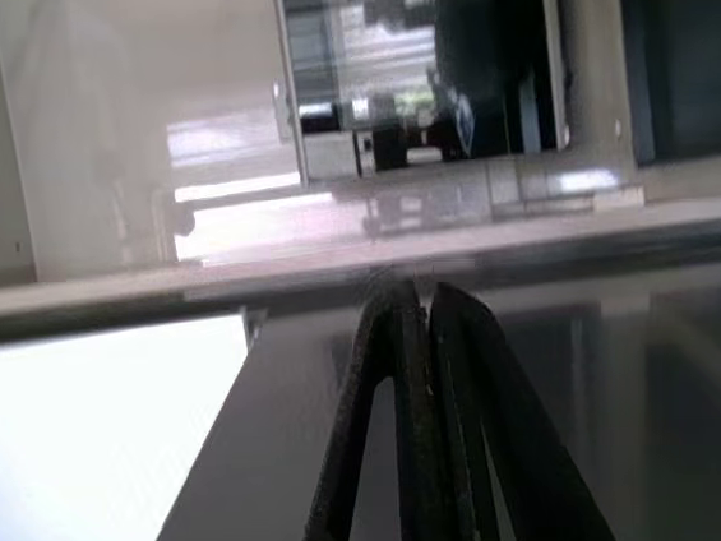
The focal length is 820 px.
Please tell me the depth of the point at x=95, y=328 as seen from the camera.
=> 63.8 cm
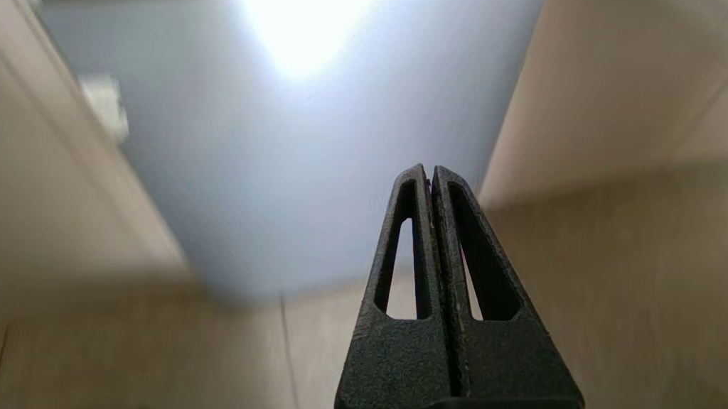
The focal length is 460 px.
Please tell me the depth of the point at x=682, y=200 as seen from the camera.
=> 133.5 cm
